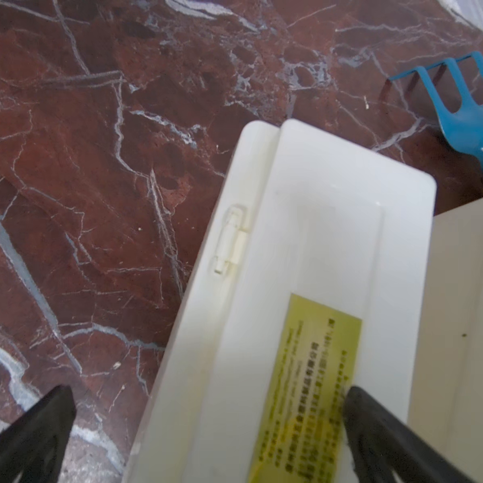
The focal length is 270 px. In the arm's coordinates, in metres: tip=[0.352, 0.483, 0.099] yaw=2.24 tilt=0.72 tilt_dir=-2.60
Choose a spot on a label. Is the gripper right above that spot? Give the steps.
Label: pixel (307, 368)
Going straight down, the gripper lands at: (206, 398)
Gap right in the picture: about 0.037 m
Gap up in the picture: about 0.009 m
Picture right, in the arm's axes = (cos(yaw), sin(yaw)) = (cos(2.24), sin(2.24)) = (-0.620, 0.784)
Picture up, in the arm's axes = (-sin(yaw), cos(yaw)) = (-0.784, -0.620)
Move = gap right * picture right + gap up * picture up = 0.037 * (-0.620, 0.784) + 0.009 * (-0.784, -0.620) = (-0.030, 0.023) m
Target = tip + move = (0.352, 0.483) + (-0.030, 0.023) = (0.322, 0.506) m
Distance to move = sqrt((-0.030)^2 + 0.023^2) = 0.038 m
Lined up (within 0.02 m)? 0.038 >= 0.02, so no
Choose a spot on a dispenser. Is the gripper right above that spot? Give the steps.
Dispenser: pixel (320, 217)
Going straight down, the gripper lands at: (206, 398)
Gap right in the picture: about 0.045 m
Gap up in the picture: about 0.062 m
Picture right, in the arm's axes = (cos(yaw), sin(yaw)) = (cos(2.24), sin(2.24)) = (-0.620, 0.784)
Picture up, in the arm's axes = (-sin(yaw), cos(yaw)) = (-0.784, -0.620)
Move = gap right * picture right + gap up * picture up = 0.045 * (-0.620, 0.784) + 0.062 * (-0.784, -0.620) = (-0.077, -0.003) m
Target = tip + move = (0.352, 0.483) + (-0.077, -0.003) = (0.275, 0.480) m
Distance to move = sqrt((-0.077)^2 + (-0.003)^2) = 0.077 m
Lined up (within 0.02 m)? 0.077 >= 0.02, so no
